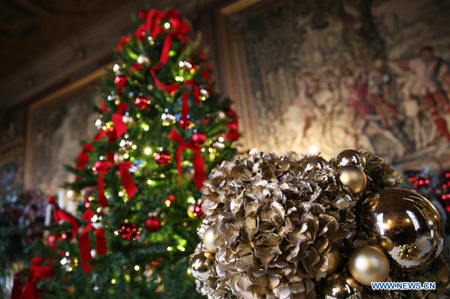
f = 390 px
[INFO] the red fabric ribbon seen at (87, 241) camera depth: 1.93 metres.
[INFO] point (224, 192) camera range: 1.30 metres.
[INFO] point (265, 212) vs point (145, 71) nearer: Point (265, 212).
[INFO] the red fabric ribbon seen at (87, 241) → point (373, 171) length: 1.39 metres.
